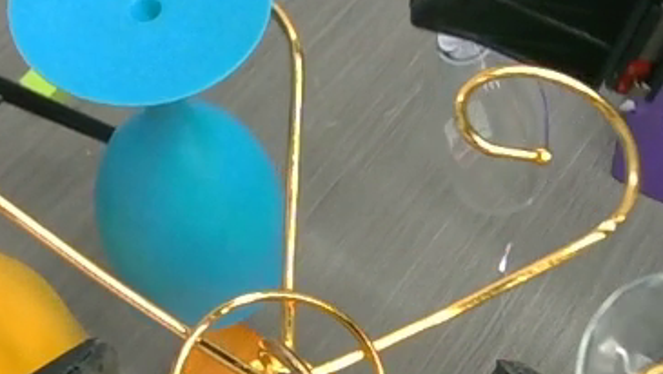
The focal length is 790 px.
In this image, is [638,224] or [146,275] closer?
[146,275]

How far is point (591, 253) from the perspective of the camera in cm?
60.7

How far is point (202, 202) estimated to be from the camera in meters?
0.292

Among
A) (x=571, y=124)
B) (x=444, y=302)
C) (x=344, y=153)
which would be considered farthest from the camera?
(x=571, y=124)

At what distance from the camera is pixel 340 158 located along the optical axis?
1.991ft

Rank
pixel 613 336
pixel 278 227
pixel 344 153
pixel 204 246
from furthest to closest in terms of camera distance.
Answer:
1. pixel 344 153
2. pixel 278 227
3. pixel 204 246
4. pixel 613 336

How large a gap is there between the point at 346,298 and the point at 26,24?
1.199 ft

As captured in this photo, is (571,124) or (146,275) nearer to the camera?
(146,275)

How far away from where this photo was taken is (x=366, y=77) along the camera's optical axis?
0.647 m

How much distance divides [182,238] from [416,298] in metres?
0.299

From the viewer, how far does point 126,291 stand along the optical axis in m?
0.204

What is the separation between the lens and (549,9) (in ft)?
0.990

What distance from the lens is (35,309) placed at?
263 millimetres

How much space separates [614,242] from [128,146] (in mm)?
444

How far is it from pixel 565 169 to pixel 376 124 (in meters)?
0.158

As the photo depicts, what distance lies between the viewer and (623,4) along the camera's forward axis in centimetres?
28.3

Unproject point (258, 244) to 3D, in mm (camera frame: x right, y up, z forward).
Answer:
(-30, -24, 318)

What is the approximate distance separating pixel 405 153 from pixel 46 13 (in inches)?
16.36

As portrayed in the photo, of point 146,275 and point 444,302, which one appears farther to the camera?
point 444,302

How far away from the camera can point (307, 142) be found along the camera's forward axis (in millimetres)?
608

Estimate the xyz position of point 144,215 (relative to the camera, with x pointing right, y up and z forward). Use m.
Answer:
(-0.070, -0.011, 0.294)

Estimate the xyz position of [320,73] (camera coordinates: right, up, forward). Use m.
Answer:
(-0.009, 0.089, 0.640)

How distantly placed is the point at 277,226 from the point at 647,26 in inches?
6.26
